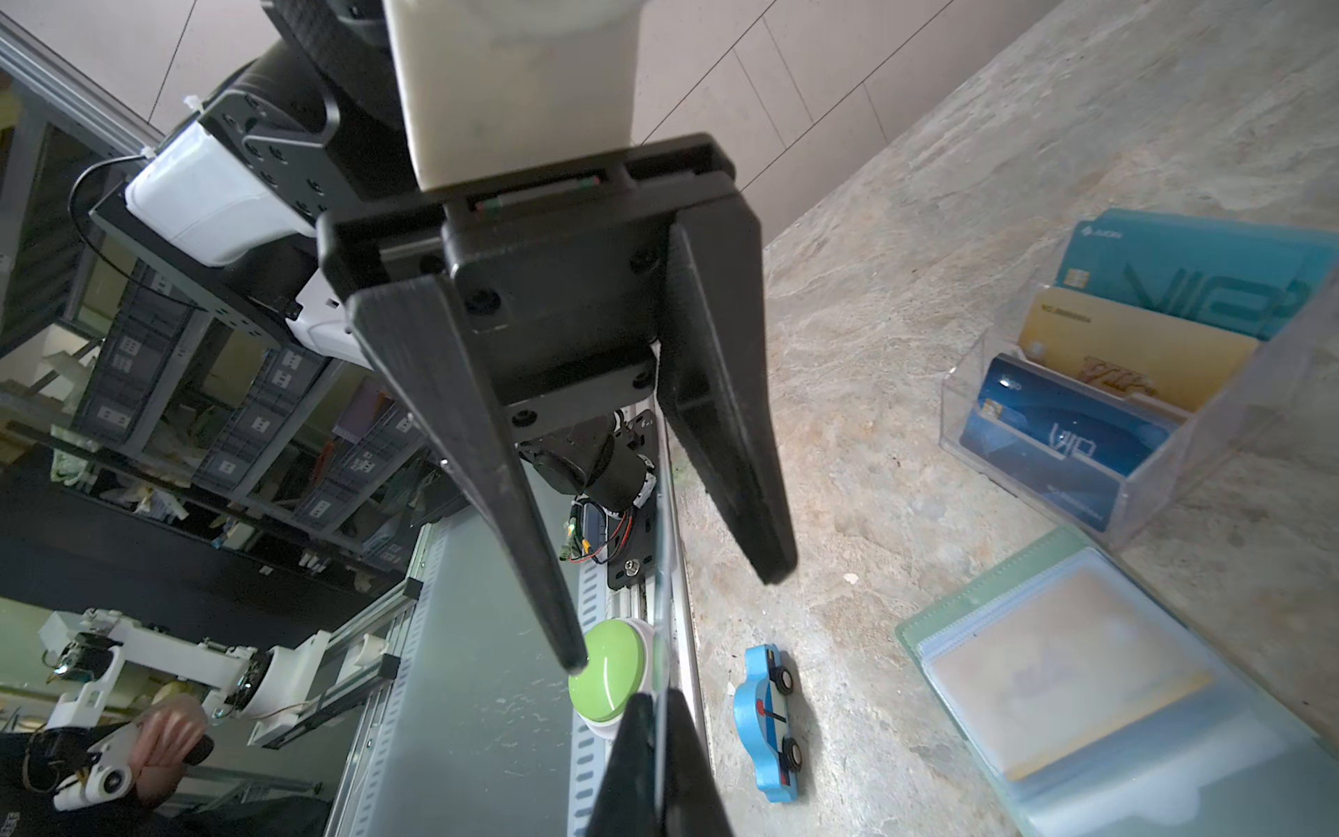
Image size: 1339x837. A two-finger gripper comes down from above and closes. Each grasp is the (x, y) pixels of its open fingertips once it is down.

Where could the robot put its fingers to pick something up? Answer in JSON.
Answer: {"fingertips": [[732, 725], [814, 727]]}

